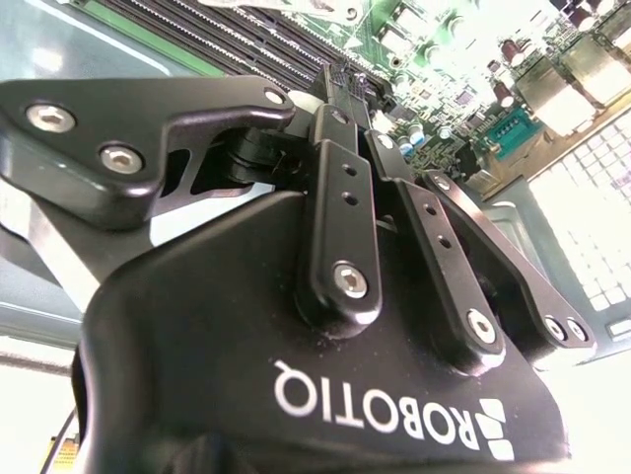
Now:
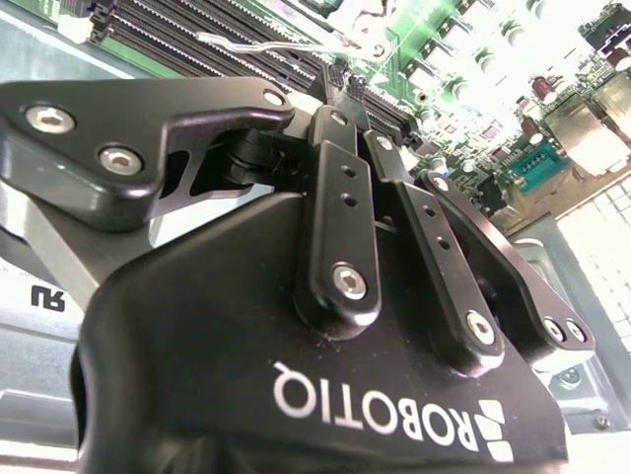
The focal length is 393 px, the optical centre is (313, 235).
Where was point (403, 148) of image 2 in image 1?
[380, 114]
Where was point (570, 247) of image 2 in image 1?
[540, 206]
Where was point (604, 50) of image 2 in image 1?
[566, 10]
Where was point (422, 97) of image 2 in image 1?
[396, 61]
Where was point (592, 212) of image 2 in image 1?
[561, 173]
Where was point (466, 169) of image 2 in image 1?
[443, 136]
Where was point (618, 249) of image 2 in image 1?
[583, 203]
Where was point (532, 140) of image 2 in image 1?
[503, 103]
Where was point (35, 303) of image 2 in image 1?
hidden
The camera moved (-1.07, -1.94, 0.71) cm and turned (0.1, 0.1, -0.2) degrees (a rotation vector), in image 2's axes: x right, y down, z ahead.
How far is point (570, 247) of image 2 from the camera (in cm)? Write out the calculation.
Same point in image 1: (540, 206)
Lens distortion: small
Corrected for the turn = (540, 206) rotated by (-0.1, -0.1, 0.2) degrees = (539, 208)
Parallax in y = 208 − 247 = -39 px
Pixels from centre = 208 − 235 = -27 px
Depth = (focal length × move down − pixels from centre × move ahead) ÷ parallax = (393 × (-1.94) − (-27) × 0.71) ÷ (-39) = (-762.42 − (-19.17)) ÷ (-39) = -743.25 ÷ (-39) = 19.1 cm
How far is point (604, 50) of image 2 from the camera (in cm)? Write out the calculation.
Same point in image 1: (566, 10)
Lens distortion: small
Corrected for the turn = (566, 10) rotated by (-0.1, -0.1, 0.2) degrees = (566, 12)
Parallax in x = 566 − 604 = -38 px
Pixels from centre = 566 − 313 = 253 px
Depth = (focal length × move right − pixels from centre × move ahead) ÷ parallax = (393 × (-1.07) − 253 × 0.71) ÷ (-38) = (-420.51 − 179.63) ÷ (-38) = -600.14 ÷ (-38) = 15.8 cm
